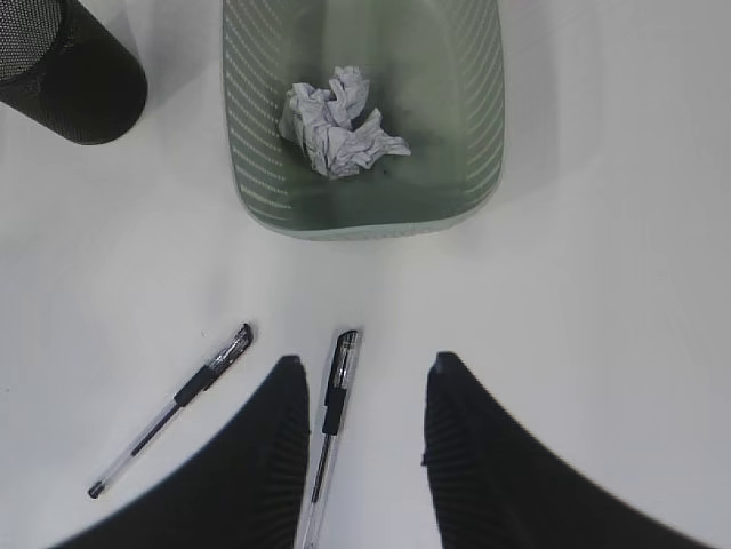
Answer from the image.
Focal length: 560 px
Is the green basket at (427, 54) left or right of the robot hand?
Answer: Right
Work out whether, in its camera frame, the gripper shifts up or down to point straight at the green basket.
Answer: Up
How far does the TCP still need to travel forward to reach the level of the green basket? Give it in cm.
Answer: 31.9 cm
